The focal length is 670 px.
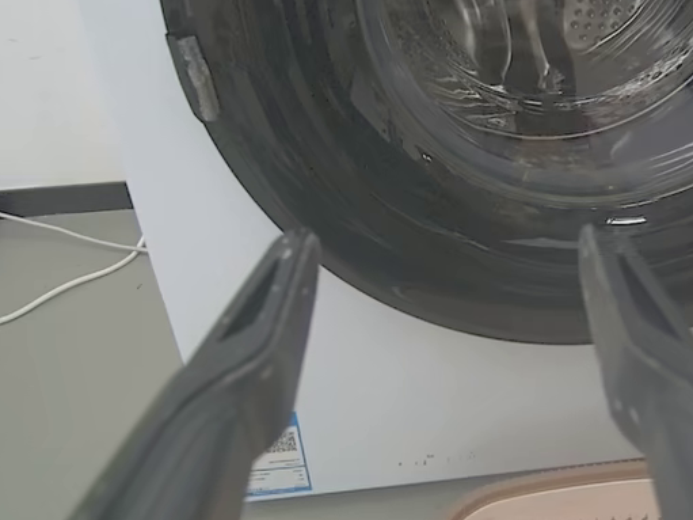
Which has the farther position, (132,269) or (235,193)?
(132,269)

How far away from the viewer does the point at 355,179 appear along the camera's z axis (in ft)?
1.40

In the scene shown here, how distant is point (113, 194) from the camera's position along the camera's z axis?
1.20m

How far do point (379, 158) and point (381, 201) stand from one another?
0.094ft

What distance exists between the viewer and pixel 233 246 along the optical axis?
485mm

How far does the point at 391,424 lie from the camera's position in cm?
59.6

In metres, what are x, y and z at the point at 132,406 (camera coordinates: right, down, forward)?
(-0.241, 0.166, 0.833)

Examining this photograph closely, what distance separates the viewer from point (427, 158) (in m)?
0.44

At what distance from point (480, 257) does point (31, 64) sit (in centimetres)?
87.1

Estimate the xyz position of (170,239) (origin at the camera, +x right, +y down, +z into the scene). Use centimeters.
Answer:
(-11.8, -1.5, 48.3)

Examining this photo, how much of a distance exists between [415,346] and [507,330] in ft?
0.30

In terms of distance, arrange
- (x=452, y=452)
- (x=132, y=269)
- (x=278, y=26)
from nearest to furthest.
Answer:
(x=278, y=26) < (x=452, y=452) < (x=132, y=269)

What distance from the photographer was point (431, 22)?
0.43 m

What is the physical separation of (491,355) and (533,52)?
9.62 inches

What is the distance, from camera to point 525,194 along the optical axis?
1.504ft

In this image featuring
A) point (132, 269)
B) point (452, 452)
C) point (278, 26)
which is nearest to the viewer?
point (278, 26)

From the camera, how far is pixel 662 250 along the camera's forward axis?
0.44 meters

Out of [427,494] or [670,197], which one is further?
[427,494]

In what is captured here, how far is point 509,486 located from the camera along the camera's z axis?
498mm

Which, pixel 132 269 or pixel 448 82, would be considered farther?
pixel 132 269

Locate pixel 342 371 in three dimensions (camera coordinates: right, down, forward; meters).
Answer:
(-0.001, 0.089, 0.559)

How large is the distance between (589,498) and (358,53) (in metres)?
0.37

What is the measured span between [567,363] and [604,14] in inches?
11.18
